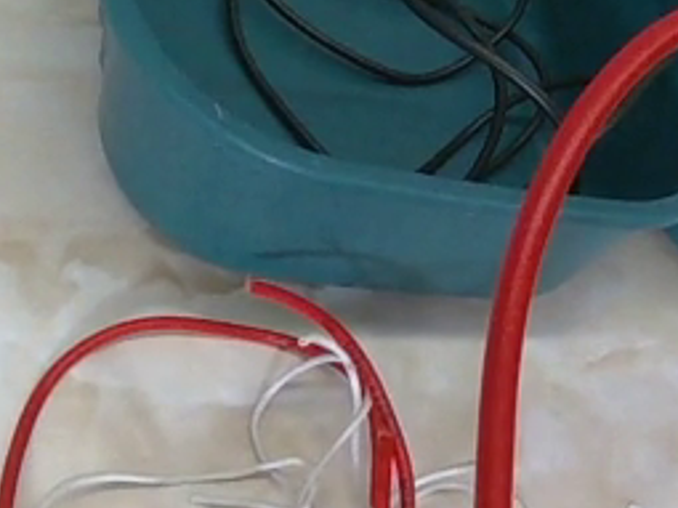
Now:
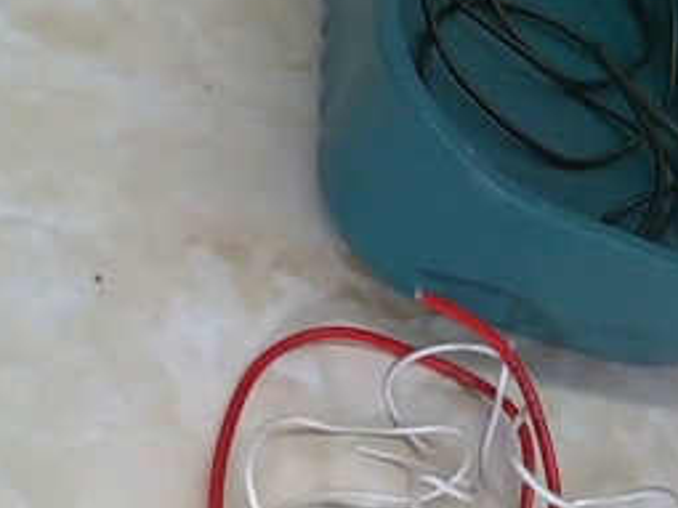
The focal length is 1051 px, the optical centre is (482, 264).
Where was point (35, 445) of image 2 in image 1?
out of view
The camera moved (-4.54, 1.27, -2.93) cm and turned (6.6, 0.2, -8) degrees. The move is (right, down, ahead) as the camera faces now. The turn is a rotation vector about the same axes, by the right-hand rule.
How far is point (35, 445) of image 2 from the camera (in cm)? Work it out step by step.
Same point in image 1: out of view, so can't triangulate
Estimated depth ≈ 21.5 cm
